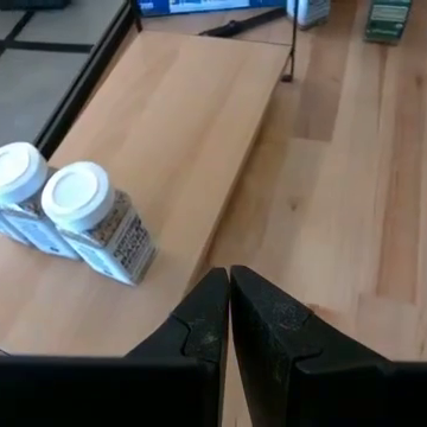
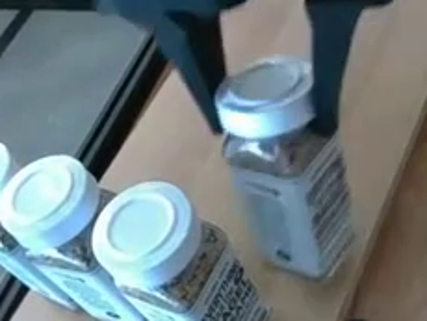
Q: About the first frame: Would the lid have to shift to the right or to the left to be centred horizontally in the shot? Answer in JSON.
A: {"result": "right"}
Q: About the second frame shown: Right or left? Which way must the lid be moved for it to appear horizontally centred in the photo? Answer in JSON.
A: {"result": "right"}
